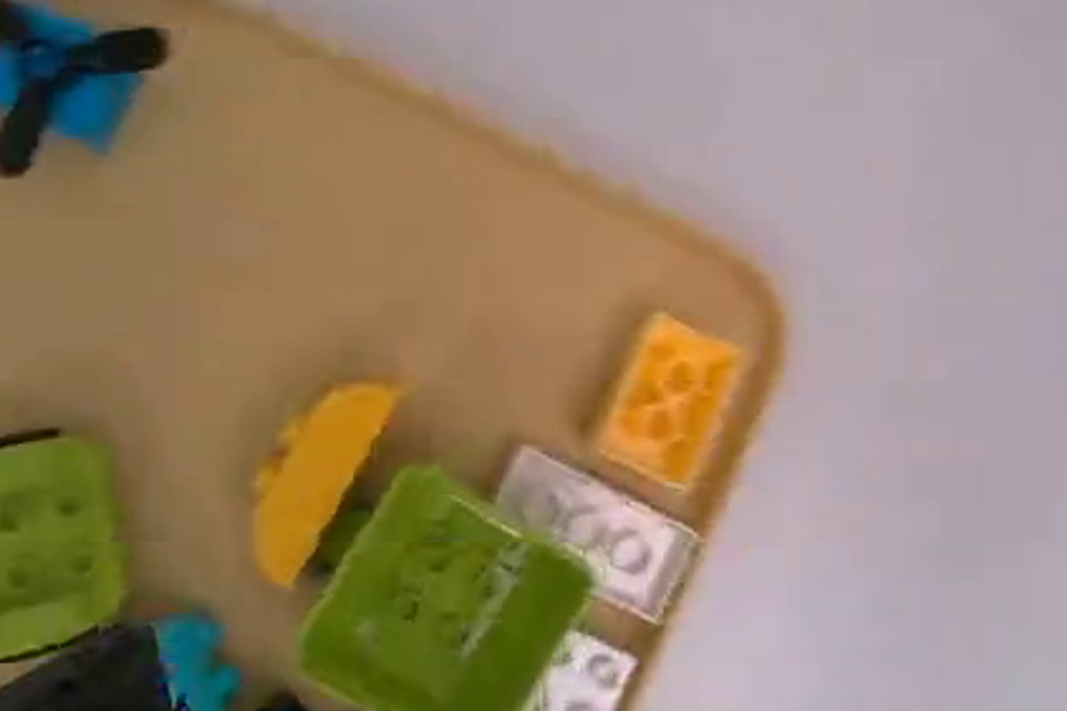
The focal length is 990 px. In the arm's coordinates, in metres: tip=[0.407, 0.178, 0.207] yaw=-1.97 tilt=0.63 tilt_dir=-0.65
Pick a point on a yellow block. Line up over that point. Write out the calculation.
Yellow block: pixel (301, 487)
Spot straight below the gripper: (528, 529)
Gap right in the picture: about -0.064 m
Gap up in the picture: about 0.012 m
Picture right, in the arm's axes = (cos(yaw), sin(yaw)) = (cos(-1.97), sin(-1.97)) = (-0.389, -0.921)
Picture up, in the arm's axes = (-sin(yaw), cos(yaw)) = (0.921, -0.389)
Move = gap right * picture right + gap up * picture up = -0.064 * (-0.389, -0.921) + 0.012 * (0.921, -0.389) = (0.036, 0.054) m
Target = tip + move = (0.407, 0.178) + (0.036, 0.054) = (0.443, 0.232) m
Length of the move = sqrt(0.036^2 + 0.054^2) = 0.065 m
Lined up before moving (within 0.02 m)? 0.065 >= 0.02, so no
